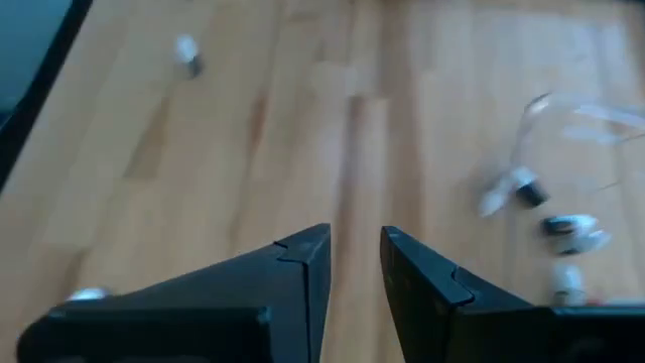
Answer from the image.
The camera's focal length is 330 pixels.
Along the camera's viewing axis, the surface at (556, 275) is 12.6 in out.
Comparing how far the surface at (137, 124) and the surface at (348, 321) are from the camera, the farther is the surface at (137, 124).
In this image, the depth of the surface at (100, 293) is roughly 11.1 in.
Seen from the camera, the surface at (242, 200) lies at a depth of 12.7 in.
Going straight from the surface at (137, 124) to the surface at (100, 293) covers 6.6 in.
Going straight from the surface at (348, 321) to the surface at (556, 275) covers 8.3 in.
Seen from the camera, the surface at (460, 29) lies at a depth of 16.5 in.
